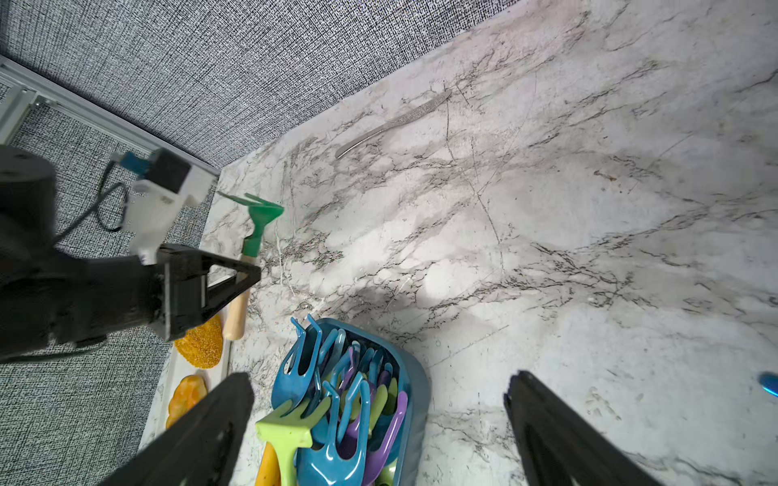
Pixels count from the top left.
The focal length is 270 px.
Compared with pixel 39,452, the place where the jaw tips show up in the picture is higher.
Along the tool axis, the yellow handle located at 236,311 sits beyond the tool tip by 16.7 cm.
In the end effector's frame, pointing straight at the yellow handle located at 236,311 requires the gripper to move down.
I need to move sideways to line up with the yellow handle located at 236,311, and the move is 15.7 cm to the left.
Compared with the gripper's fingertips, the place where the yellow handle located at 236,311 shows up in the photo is higher.
